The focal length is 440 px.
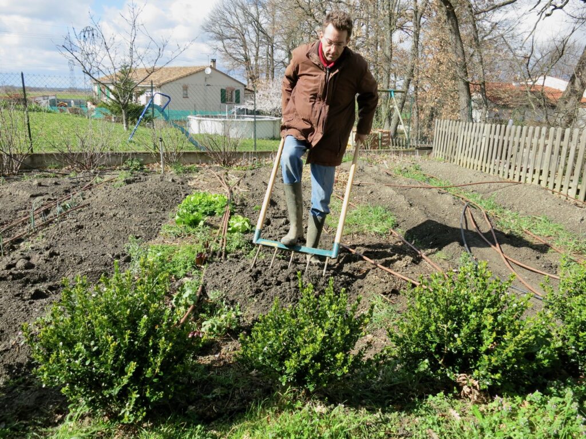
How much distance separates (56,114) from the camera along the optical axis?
20.5m

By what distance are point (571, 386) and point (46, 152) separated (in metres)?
9.68

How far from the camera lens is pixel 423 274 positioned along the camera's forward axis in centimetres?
422

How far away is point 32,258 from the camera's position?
4109mm

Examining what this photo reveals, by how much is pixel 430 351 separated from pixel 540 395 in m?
0.59

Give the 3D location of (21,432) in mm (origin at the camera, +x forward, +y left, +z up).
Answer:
(2275, 1416, -1114)

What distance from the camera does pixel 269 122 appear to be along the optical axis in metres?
21.0

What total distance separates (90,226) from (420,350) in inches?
157

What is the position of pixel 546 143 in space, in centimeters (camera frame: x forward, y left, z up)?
(859, -498, 149)

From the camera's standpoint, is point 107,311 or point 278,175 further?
point 278,175

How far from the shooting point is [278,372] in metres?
2.45

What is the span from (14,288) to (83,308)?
1768mm

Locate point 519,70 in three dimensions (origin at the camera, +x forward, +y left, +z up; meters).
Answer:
(12.08, -6.28, 4.14)

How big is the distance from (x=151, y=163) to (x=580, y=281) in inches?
328

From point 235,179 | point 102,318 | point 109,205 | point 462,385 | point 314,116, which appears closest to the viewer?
point 102,318

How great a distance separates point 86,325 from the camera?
2.23 metres

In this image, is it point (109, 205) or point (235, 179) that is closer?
point (109, 205)

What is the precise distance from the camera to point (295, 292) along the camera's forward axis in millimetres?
3643

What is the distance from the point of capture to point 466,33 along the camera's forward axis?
796 inches

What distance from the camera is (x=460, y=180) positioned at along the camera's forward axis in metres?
8.77

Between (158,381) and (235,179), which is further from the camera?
(235,179)

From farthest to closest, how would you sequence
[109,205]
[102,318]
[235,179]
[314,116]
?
[235,179]
[109,205]
[314,116]
[102,318]

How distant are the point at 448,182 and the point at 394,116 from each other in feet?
42.0
